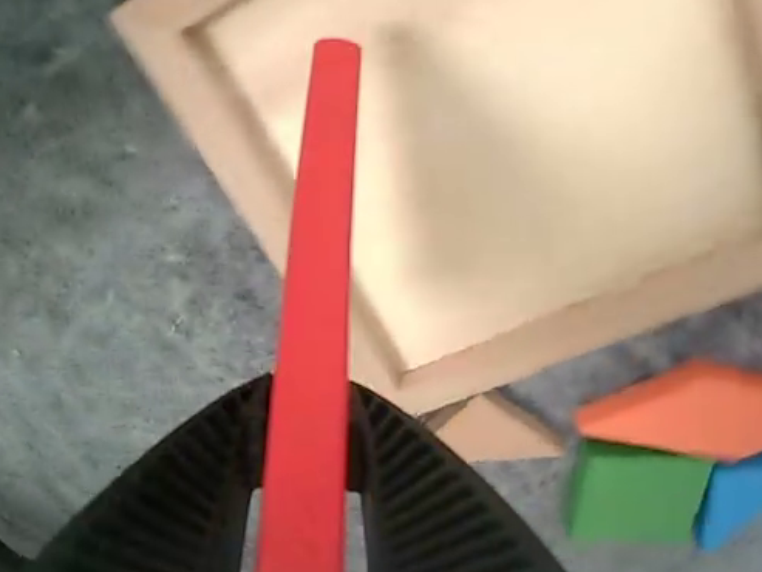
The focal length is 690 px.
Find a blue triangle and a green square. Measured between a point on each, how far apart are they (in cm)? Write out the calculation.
Blue triangle: at (750, 487), depth ~ 20.2 cm
Green square: at (629, 492), depth ~ 20.4 cm
Offset in the image plane ~ 3.4 cm
Depth offset = 20.4 - 20.2 = 0.2 cm
Total distance = sqrt(offset in the image plane**2 + depth offset**2) = sqrt(3.4**2 + 0.2**2) = 3.4 cm
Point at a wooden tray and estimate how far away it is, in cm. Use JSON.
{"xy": [595, 150], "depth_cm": 16.1}
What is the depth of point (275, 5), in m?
0.149
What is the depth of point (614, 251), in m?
0.173
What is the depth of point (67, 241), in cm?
17.9
